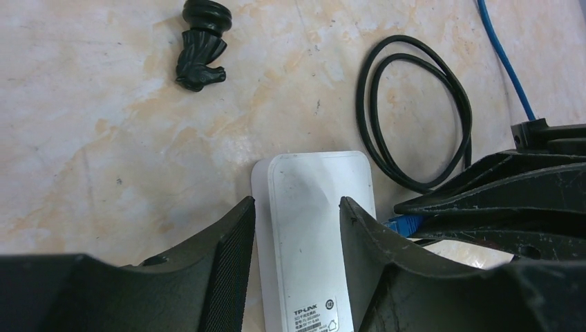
Do you think the spot at <417, 140> or the spot at <128, 57> is closer to the camera?
[A] the spot at <128, 57> [B] the spot at <417, 140>
A

Need depth of the spot at <524, 247> from the camera.
[A] 15.3 centimeters [B] 9.7 centimeters
A

Quick one: depth of the spot at <116, 223>?
[A] 13.1 centimeters [B] 25.8 centimeters
A

If I'm looking through this camera, how far away is the spot at <98, 19>?
[A] 25.8 centimeters [B] 13.6 centimeters
B

I need to know if the spot at <524, 180> is closer than 6.8 centimeters to the camera.
[A] Yes [B] No
B

please estimate depth for the spot at <278, 217>
[A] 14.7 centimeters [B] 3.6 centimeters [C] 29.7 centimeters [D] 7.3 centimeters
A

The spot at <98, 19> and the spot at <524, 180>: distance?
[A] 142.6 centimeters [B] 21.6 centimeters [C] 40.5 centimeters [D] 76.0 centimeters
B

